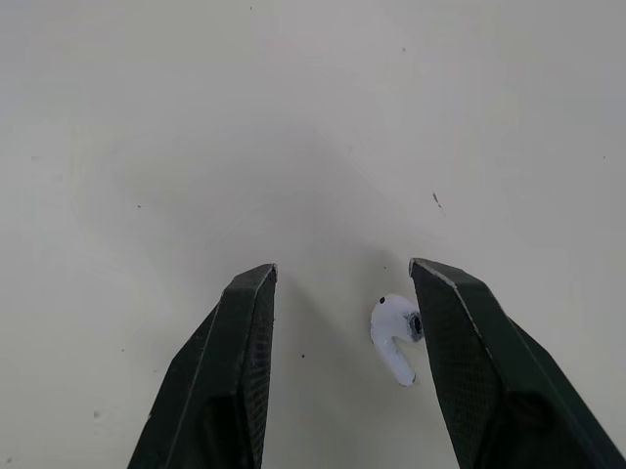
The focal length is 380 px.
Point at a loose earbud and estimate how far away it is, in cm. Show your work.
Pixel: (394, 327)
Endpoints: (394, 373), (399, 295)
Size in the image = √((399 - 394)² + (373 - 295)²) = 78 px
True size ≈ 2.3 cm
Depth = focal length · true size / size in the image = 380 · 2.3 / 78 = 11.2 cm
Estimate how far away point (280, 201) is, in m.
0.122
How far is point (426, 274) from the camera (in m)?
0.094
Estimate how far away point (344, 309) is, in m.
0.119
